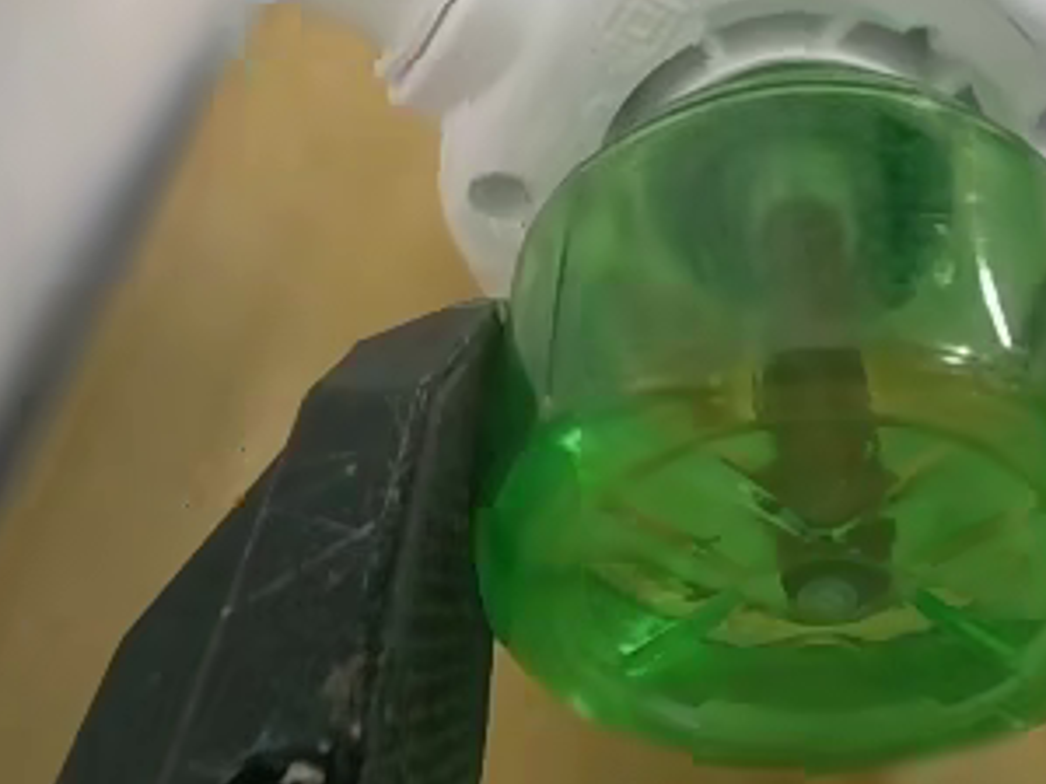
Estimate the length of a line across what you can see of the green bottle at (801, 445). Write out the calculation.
Actual size ≈ 4.6 cm
Endpoints: (713, 92), (880, 761)
Size in pixels = √((880 - 713)² + (761 - 92)²) = 690 px
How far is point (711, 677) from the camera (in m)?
0.090
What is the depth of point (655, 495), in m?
0.081
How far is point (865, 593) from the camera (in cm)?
8.6
